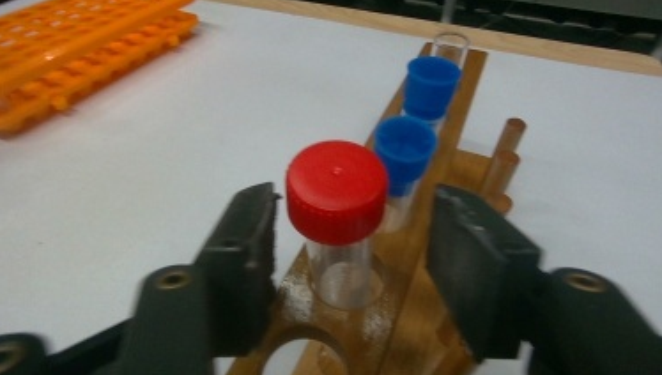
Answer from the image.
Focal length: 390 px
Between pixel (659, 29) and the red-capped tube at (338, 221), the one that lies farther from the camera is pixel (659, 29).
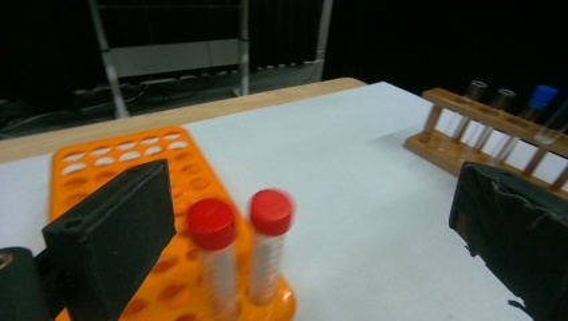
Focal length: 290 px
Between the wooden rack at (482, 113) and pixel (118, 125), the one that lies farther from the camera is pixel (118, 125).
